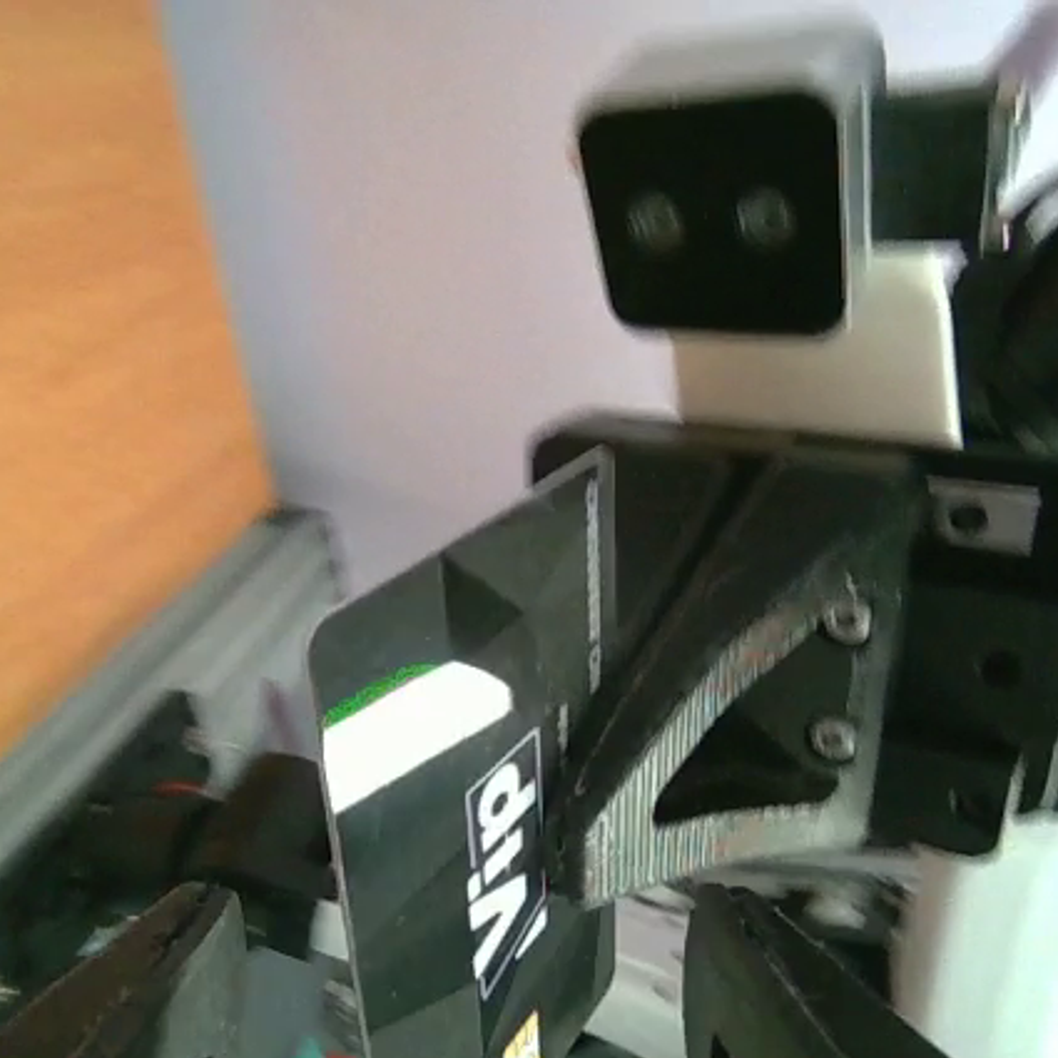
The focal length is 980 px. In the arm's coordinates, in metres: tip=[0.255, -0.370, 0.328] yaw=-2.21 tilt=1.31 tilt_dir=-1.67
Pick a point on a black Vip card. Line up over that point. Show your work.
Black Vip card: pixel (456, 673)
Where the gripper would land: (416, 930)
Error right in the picture: about -0.003 m
Error up in the picture: about 0.025 m
Picture right, in the arm's axes = (cos(yaw), sin(yaw)) = (cos(-2.21), sin(-2.21)) = (-0.597, -0.803)
Picture up, in the arm's axes = (-sin(yaw), cos(yaw)) = (0.803, -0.597)
Move = error right * picture right + error up * picture up = -0.003 * (-0.597, -0.803) + 0.025 * (0.803, -0.597) = (0.022, -0.013) m
Goal = tip + move = (0.255, -0.370) + (0.022, -0.013) = (0.277, -0.383) m
Length of the move = sqrt(0.022^2 + (-0.013)^2) = 0.026 m
Lined up before the move (within 0.02 m)? 0.026 >= 0.02, so no
